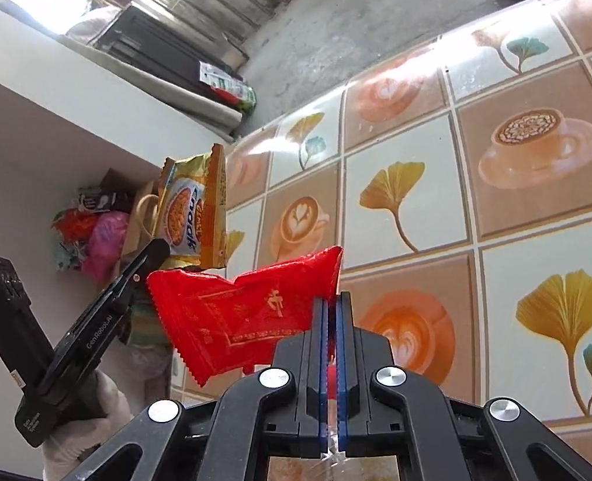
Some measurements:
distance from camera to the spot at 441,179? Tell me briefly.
Roughly 21.1 centimeters from the viewpoint.

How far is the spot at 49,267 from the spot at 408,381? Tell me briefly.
Just about 157.6 centimeters.

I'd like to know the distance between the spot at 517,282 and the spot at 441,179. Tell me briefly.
Looks like 8.4 centimeters.

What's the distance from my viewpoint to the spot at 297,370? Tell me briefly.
It's 8.8 centimeters away.

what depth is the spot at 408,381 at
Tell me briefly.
7.6 centimeters, roughly.

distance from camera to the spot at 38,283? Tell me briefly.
It's about 119.6 centimeters away.

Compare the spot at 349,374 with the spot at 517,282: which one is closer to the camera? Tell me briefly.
The spot at 349,374 is closer to the camera.

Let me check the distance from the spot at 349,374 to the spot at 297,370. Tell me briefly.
It's about 1.3 centimeters.

